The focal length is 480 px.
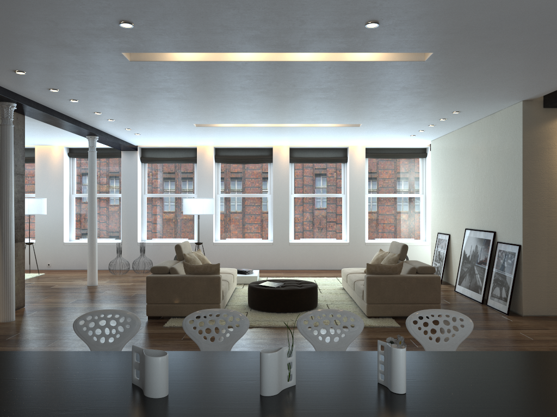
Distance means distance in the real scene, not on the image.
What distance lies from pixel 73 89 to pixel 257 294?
3.66 m

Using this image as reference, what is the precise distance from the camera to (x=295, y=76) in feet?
18.0

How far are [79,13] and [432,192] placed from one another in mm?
8567

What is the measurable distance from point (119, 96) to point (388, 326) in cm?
462

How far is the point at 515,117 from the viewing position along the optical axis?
6.88 meters

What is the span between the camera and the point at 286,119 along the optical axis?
8.13 metres

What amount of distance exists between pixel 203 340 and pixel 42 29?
2.94 meters

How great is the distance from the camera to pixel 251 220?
1202 cm

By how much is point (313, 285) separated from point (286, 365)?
5.14 metres

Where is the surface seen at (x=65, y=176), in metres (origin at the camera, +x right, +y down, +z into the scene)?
(-5.20, -0.79, 11.78)

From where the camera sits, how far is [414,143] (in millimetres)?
11040

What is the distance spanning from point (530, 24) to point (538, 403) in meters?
3.21

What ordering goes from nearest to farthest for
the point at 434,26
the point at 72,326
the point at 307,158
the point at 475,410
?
the point at 475,410
the point at 434,26
the point at 72,326
the point at 307,158

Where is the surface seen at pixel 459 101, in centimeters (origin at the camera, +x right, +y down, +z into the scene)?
(254, -150, 677)

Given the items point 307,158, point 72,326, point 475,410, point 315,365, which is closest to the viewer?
point 475,410

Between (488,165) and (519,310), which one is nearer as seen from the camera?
(519,310)

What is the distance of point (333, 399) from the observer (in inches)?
76.0

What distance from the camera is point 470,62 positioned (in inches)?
195

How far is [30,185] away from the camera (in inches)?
475

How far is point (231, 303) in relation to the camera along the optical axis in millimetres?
7465

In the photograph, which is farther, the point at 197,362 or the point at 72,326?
the point at 72,326

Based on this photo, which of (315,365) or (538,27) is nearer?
(315,365)

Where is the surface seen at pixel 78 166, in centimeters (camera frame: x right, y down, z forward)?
(-501, -105, 1206)
